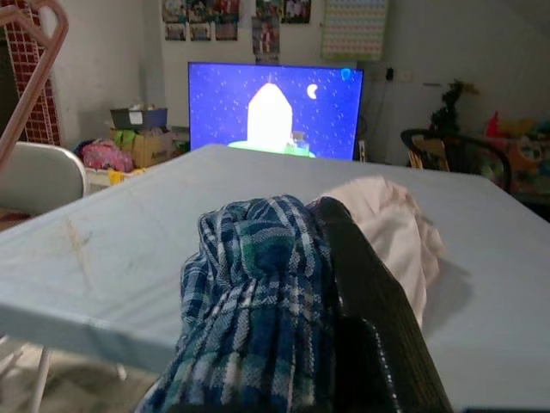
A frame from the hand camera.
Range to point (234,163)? ~0.888 m
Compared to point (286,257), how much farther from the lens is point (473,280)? ~0.334 m
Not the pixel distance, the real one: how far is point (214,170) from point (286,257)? ~0.775 m
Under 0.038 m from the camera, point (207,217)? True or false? False
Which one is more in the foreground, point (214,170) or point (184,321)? Point (184,321)
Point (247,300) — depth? ~0.065 m
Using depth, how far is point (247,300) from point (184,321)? ~0.024 m
